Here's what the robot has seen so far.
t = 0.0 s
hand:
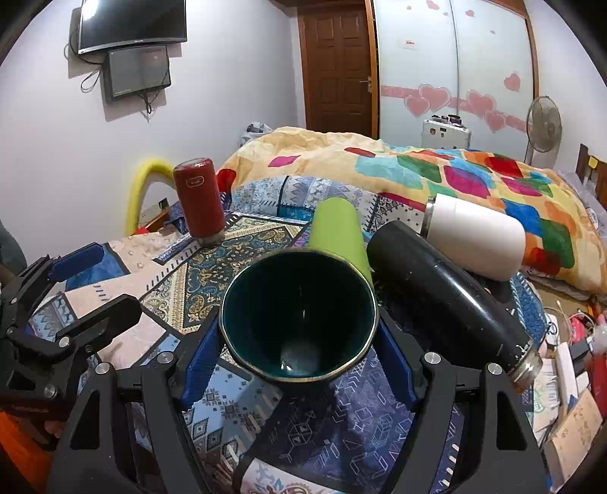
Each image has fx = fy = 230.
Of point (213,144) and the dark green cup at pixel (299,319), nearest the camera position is the dark green cup at pixel (299,319).
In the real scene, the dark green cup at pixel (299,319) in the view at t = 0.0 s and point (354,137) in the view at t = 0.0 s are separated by 38.9 inches, point to point.
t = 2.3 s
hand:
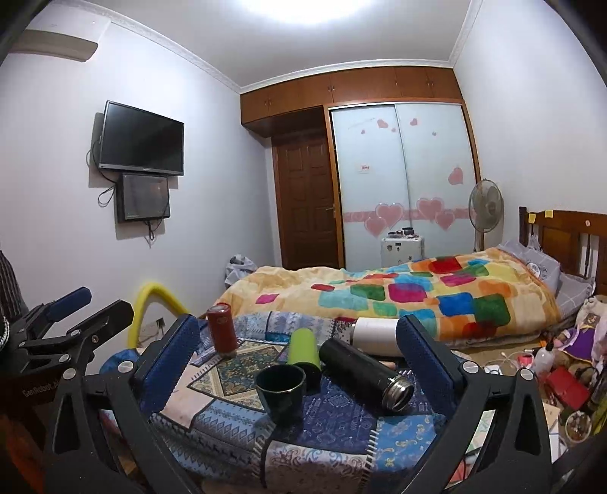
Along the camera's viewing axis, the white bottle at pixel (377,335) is 17.3 inches out.
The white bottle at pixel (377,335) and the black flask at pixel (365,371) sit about 4.6 inches from each other.
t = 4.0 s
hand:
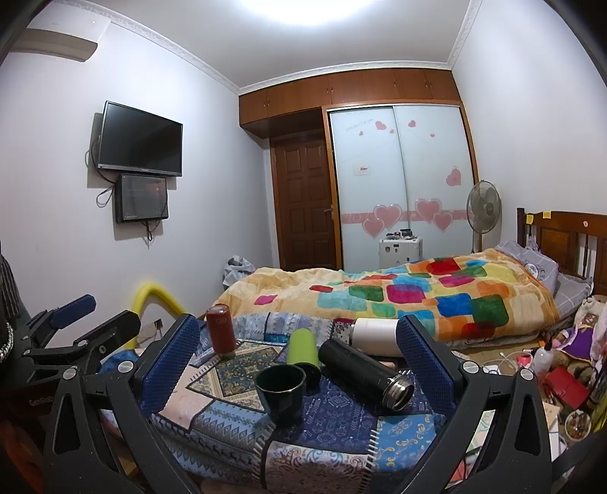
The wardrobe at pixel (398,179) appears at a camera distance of 81.4 inches.
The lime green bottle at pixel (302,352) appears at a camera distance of 16.5 inches.
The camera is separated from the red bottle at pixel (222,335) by 19.7 inches.
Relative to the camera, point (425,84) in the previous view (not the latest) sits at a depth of 67.6 inches.
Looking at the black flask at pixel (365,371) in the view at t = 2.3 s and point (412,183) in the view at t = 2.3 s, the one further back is point (412,183) in the view at t = 2.3 s.
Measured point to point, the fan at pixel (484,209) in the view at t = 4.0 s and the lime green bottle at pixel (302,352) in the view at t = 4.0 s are 72.0 inches apart.
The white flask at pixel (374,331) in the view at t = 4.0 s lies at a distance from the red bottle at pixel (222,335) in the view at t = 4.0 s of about 13.3 inches.
